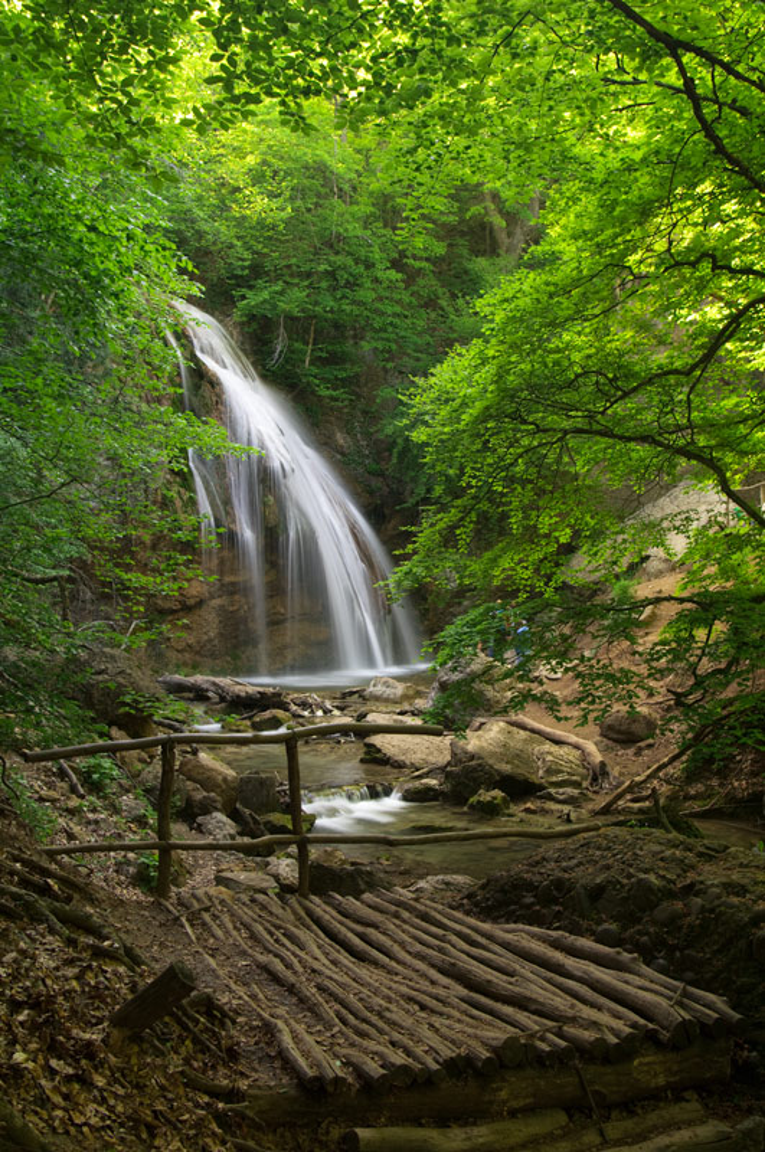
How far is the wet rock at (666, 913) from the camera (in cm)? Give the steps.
Edge pixels: (652, 918), (685, 906)
Actual span ≈ 22.0 cm
Span in pixels = √((685 − 652)² + (918 − 906)²) = 35 px
Focal length ≈ 750 px
Depth = focal length × actual span / span in pixels = 750 × 22.0 / 35 = 471.4 cm
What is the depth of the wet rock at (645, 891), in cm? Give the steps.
Edge pixels: (625, 893), (664, 893)
Actual span ≈ 25.1 cm
Span in pixels = 664 − 625 = 39 px
Depth = focal length × actual span / span in pixels = 750 × 25.1 / 39 = 482.7 cm
